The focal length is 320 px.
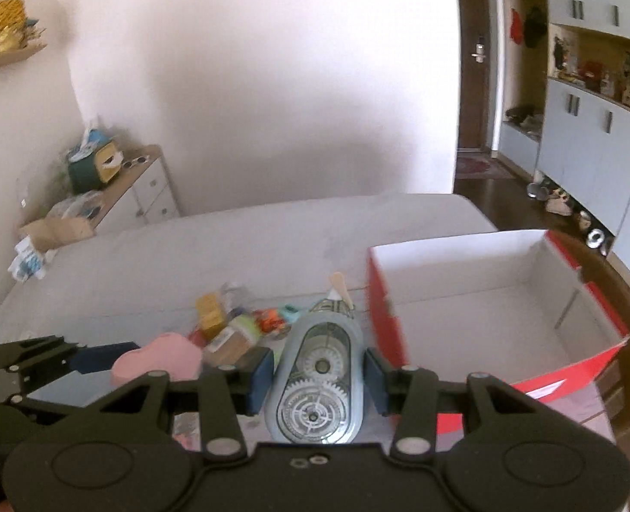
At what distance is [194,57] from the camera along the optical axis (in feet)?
3.119

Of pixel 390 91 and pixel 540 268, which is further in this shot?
pixel 390 91

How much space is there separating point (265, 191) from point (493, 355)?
3.726 ft

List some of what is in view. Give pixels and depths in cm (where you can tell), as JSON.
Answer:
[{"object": "wooden chair", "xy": [628, 313]}, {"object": "grey-blue correction tape dispenser", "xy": [316, 386], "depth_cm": 11.1}]

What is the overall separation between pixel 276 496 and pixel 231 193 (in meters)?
1.345

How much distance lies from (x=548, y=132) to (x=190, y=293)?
2.483 m

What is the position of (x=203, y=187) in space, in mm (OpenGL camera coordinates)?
(-468, 294, -1277)

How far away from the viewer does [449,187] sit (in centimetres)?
134.3

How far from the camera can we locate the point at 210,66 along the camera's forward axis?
981mm

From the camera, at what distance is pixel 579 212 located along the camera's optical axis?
5.399 feet

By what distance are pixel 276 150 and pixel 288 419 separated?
3.975ft

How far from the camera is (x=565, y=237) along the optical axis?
17.83 inches

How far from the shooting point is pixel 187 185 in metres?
1.263

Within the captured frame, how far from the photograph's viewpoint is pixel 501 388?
73mm

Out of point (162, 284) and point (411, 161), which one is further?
point (411, 161)

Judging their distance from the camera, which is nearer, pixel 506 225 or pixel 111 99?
pixel 111 99

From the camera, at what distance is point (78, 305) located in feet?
1.634

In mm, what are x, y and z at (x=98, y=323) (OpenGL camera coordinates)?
(-377, -109, -456)
